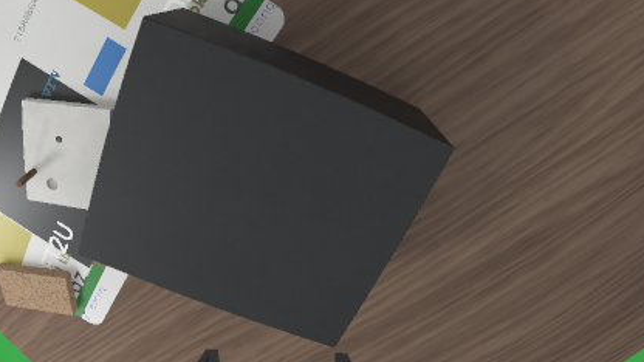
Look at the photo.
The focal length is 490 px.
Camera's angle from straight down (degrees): 23 degrees
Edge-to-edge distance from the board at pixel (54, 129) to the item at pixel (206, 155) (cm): 0.8 centimeters
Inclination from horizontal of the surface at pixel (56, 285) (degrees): 1 degree
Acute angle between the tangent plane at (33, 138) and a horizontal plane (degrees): 0 degrees
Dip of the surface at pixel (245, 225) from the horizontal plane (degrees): 0 degrees
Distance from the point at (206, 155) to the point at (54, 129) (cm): 16.2 centimeters
